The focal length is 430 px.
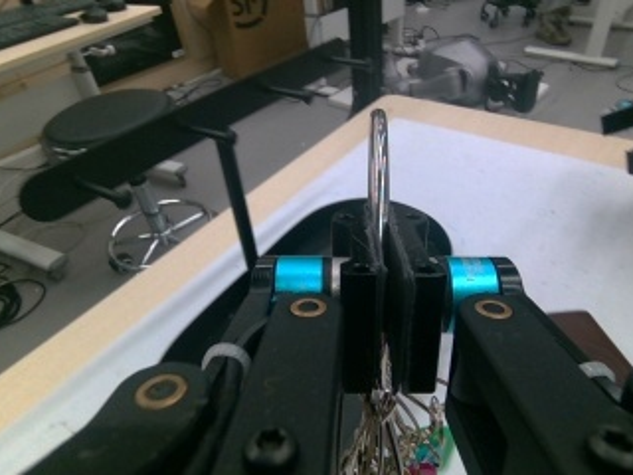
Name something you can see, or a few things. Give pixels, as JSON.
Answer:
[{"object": "key ring", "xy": [376, 169]}]

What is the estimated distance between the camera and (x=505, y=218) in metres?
0.43

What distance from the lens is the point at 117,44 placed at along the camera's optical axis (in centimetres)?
236.3

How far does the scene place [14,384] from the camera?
1.225 feet

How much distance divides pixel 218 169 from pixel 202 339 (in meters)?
1.54

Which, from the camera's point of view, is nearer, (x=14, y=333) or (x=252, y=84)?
(x=252, y=84)

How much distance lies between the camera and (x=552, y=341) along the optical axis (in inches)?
2.49

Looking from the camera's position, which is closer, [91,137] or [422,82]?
[91,137]

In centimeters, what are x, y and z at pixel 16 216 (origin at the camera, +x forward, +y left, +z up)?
(172.0, 116.2, 8.1)

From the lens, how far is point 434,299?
0.08 m

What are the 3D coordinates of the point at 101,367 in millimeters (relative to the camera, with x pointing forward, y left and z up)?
(354, 173, -105)

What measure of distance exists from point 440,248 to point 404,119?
0.992ft

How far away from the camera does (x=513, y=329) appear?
0.07 meters

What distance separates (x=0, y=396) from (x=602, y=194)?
601mm

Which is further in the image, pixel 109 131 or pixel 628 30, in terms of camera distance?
pixel 628 30

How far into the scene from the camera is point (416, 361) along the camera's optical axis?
85 millimetres

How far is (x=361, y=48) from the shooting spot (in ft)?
4.45

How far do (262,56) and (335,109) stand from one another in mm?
639
